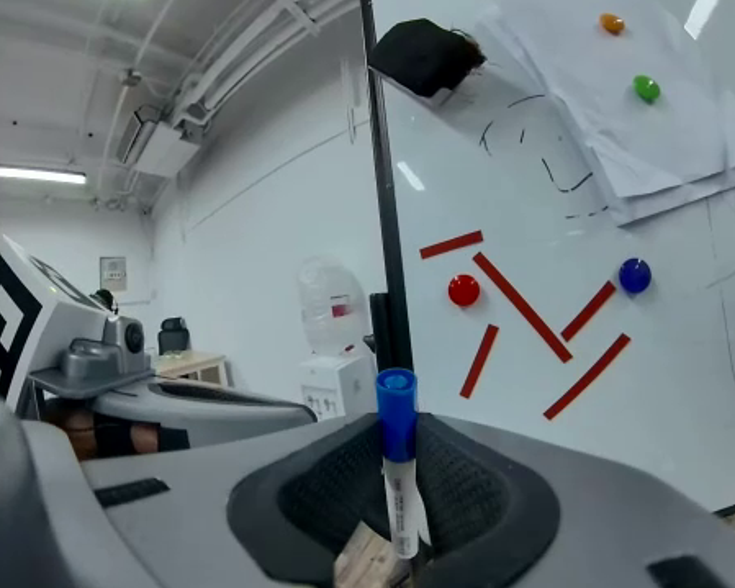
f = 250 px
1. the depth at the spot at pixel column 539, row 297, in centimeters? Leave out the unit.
18.5
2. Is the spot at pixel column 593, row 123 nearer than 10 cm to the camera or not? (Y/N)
N.
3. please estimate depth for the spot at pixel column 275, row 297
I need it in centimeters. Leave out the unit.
176.5
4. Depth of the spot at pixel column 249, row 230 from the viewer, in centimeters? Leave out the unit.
192.8
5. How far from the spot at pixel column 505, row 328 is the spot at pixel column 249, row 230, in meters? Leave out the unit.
2.116
